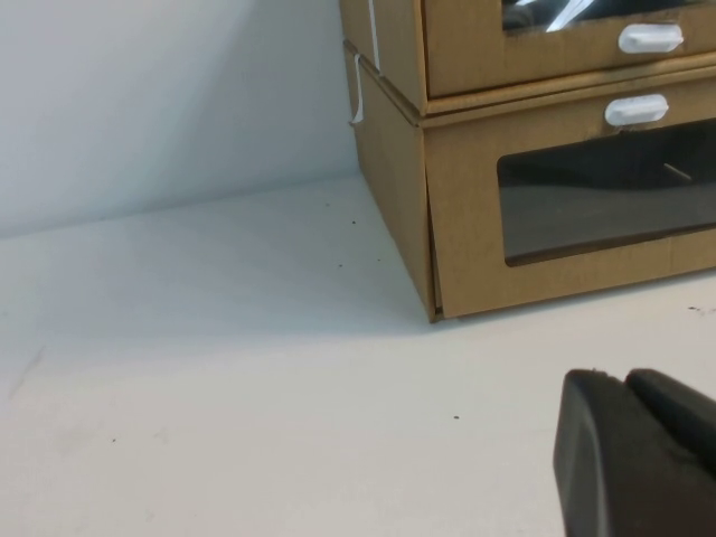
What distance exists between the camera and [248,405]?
15.86 inches

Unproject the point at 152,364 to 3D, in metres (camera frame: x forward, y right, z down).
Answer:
(0.457, -0.134, 0.060)

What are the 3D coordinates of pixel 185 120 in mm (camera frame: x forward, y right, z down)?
(676, -166, -153)

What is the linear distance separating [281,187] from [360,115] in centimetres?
14.5

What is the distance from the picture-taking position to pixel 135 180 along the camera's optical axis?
0.69 metres

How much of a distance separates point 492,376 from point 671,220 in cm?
17.3

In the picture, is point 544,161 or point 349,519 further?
point 544,161

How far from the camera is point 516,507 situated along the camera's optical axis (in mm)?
313

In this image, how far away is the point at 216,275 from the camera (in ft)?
1.84

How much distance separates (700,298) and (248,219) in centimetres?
39.7

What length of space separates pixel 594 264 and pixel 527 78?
0.450 ft

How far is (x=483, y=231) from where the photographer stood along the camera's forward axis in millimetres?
421

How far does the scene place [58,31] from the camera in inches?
24.23

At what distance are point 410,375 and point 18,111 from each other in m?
0.47

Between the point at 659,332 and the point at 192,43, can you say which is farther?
the point at 192,43

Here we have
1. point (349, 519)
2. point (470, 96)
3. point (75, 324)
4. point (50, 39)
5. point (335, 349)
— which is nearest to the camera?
point (349, 519)

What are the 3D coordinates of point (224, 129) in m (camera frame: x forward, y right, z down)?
(0.689, -0.130, -0.147)

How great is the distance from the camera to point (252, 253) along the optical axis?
23.14 inches

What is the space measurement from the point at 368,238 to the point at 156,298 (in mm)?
181

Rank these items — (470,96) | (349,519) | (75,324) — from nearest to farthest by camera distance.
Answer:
(349,519), (470,96), (75,324)

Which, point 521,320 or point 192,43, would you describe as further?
point 192,43

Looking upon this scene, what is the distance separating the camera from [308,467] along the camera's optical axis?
1.150ft

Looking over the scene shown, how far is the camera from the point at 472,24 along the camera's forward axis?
0.36 meters
